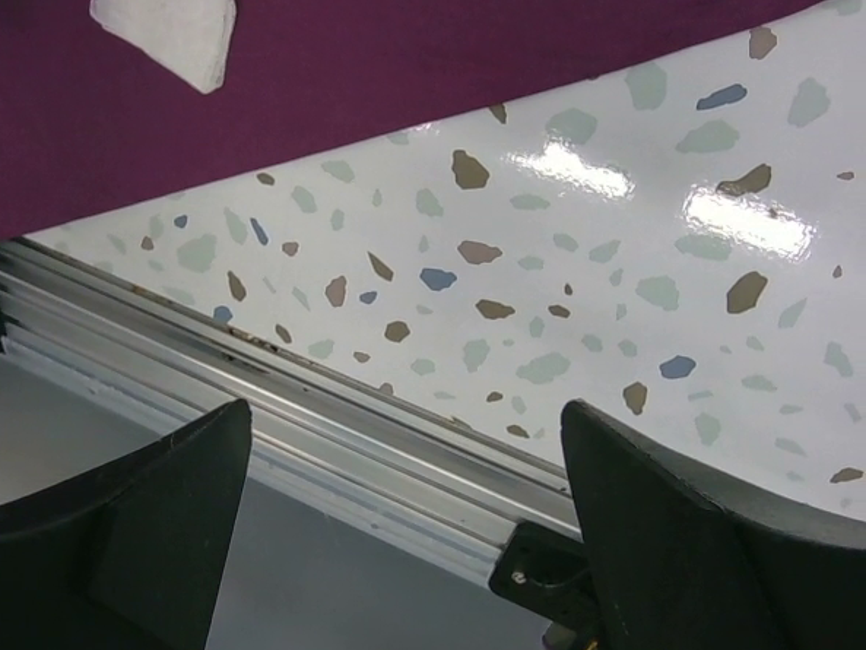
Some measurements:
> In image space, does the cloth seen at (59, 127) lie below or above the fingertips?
Above
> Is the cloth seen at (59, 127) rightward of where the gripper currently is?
No
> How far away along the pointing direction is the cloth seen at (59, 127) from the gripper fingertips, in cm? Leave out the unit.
21.5
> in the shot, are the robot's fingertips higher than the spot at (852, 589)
Yes
